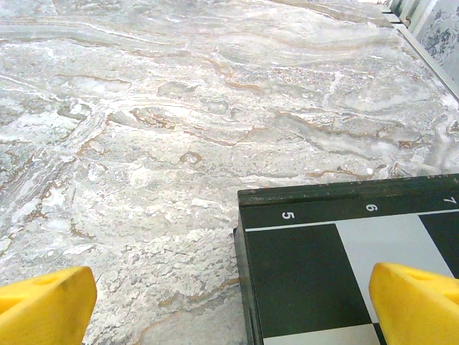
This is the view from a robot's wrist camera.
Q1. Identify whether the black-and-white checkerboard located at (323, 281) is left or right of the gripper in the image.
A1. Right

